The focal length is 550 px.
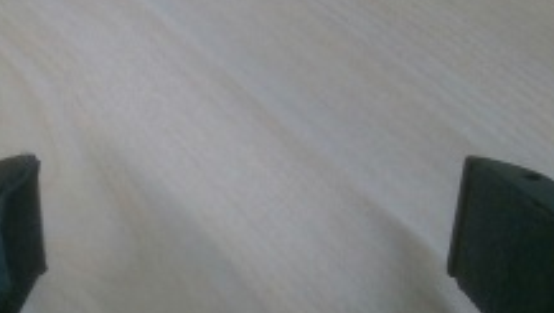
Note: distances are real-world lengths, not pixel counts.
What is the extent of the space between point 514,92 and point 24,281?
115 mm

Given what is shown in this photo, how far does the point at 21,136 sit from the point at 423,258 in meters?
0.095

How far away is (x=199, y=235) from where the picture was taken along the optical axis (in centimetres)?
11.9

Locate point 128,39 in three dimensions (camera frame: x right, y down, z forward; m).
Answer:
(-0.038, -0.030, 0.137)

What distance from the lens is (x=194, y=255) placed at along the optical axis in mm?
118

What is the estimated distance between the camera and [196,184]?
0.406 ft

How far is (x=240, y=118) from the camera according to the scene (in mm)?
131

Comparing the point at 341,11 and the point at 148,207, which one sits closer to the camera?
the point at 148,207

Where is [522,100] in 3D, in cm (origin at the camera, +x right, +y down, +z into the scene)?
(5.6, -1.3, 13.8)

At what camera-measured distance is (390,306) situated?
0.384 ft

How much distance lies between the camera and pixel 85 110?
0.129 metres

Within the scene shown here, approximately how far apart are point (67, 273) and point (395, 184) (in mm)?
74

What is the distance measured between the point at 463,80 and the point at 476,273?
0.061 metres

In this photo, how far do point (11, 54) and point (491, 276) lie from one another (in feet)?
0.386

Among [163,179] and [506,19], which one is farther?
[506,19]

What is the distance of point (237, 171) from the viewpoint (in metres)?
0.126

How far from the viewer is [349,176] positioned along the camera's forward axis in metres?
0.127

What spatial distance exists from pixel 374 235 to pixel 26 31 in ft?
0.327

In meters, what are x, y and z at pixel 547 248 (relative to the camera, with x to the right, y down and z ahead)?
(0.035, 0.012, 0.078)

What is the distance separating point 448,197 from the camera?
127mm
